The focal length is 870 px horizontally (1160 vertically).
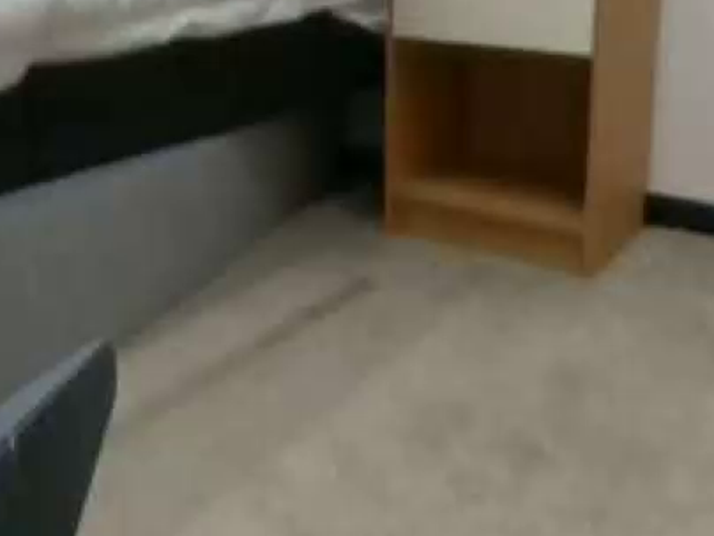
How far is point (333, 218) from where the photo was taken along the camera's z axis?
1.692 meters

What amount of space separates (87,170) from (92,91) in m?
0.079

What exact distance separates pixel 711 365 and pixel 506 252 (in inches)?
17.09

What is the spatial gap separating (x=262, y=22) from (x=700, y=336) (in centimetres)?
72.8

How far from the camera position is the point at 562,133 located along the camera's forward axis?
5.516ft

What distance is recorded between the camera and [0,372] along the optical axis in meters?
1.031

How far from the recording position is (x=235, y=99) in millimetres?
1352

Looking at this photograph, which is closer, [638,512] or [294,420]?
[638,512]

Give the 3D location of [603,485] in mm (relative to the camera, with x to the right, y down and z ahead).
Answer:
(258, 170, 900)

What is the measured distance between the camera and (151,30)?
3.671 feet

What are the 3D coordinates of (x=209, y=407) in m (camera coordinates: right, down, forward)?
(-0.174, 0.124, 1.046)

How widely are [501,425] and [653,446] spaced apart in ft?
0.562

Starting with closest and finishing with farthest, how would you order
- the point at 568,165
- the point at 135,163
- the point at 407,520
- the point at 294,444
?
the point at 407,520 < the point at 294,444 < the point at 135,163 < the point at 568,165

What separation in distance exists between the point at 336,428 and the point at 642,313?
0.537 m

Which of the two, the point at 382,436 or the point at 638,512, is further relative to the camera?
the point at 382,436

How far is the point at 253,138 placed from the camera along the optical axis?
1.480 m

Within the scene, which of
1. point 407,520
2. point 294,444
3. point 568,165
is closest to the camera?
point 407,520

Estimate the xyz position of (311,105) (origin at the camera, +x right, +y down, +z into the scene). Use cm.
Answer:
(-8.0, -22.1, 158.0)

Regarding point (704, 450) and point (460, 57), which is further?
point (460, 57)

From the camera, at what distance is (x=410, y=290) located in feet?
4.489

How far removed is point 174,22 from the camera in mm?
1146

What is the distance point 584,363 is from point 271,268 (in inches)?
21.78

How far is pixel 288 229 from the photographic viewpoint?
1627mm
